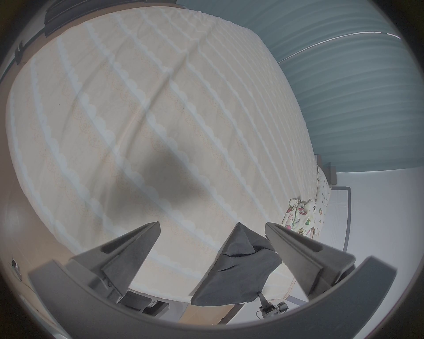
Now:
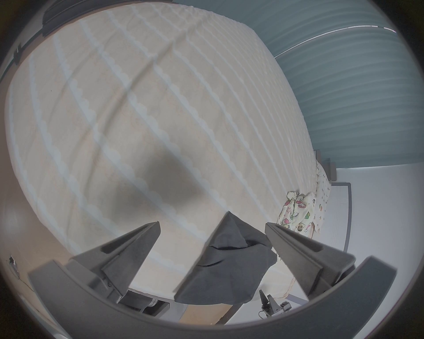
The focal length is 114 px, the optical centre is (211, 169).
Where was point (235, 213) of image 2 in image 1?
[245, 223]
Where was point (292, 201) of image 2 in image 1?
[294, 208]
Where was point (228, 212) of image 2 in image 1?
[239, 223]
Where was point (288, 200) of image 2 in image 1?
[290, 207]
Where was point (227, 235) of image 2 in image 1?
[238, 243]
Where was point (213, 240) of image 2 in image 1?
[226, 248]
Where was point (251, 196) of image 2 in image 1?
[258, 206]
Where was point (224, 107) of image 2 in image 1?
[236, 123]
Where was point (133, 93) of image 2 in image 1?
[151, 112]
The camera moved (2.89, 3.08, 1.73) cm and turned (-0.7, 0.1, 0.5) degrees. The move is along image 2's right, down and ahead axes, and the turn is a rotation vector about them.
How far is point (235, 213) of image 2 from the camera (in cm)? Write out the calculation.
Same point in image 1: (245, 223)
Lens distortion: too large to triangulate
Depth ≈ 25.2 cm
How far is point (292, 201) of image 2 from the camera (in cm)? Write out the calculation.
Same point in image 1: (294, 208)
Lens distortion: too large to triangulate
Depth ≈ 41.6 cm
